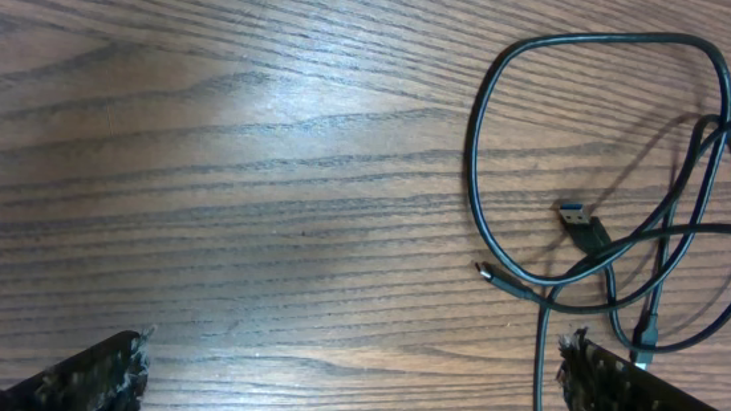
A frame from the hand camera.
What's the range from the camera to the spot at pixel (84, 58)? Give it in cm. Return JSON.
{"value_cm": 15.1}
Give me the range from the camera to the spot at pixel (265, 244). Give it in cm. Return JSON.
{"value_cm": 18.6}
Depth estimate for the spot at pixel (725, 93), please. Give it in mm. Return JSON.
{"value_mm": 239}
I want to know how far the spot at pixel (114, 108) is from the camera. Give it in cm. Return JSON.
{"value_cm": 15.7}
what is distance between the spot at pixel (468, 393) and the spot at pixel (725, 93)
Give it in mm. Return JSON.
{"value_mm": 220}
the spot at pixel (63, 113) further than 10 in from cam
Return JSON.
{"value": false}
